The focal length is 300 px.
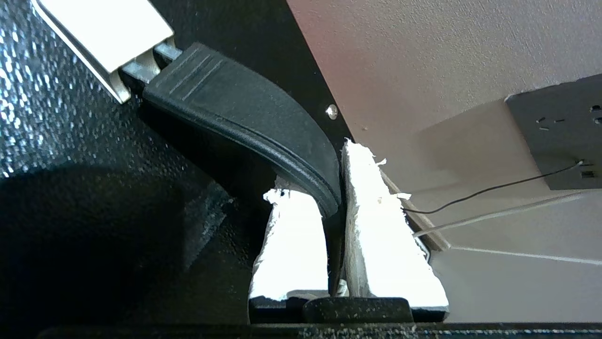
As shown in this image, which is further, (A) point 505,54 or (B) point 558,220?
(B) point 558,220

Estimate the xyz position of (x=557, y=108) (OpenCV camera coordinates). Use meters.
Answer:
(0.287, -0.070, 0.334)

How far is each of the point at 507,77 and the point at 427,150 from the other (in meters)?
0.157

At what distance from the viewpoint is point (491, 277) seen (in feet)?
2.063

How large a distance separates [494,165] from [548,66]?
0.550 ft

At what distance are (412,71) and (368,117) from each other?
0.104 m

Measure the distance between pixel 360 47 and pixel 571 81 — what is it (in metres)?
0.226

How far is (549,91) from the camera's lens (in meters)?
0.324

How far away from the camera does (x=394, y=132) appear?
18.34 inches

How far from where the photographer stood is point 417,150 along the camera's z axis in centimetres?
47.7

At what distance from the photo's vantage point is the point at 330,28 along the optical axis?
371 mm

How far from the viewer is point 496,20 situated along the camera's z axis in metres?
0.295

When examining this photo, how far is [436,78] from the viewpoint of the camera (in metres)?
0.371

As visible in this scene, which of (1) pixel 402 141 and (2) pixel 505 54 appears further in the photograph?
(1) pixel 402 141

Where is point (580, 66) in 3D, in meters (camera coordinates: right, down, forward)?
(0.277, -0.103, 0.296)

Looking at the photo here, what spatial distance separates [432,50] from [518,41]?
0.267 ft

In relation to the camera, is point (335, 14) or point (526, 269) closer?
point (335, 14)

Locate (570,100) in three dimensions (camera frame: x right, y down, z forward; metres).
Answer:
(0.290, -0.076, 0.322)

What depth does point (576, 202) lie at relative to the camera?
43.4cm

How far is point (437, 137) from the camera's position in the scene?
44.2 cm

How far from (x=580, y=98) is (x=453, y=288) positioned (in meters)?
0.481
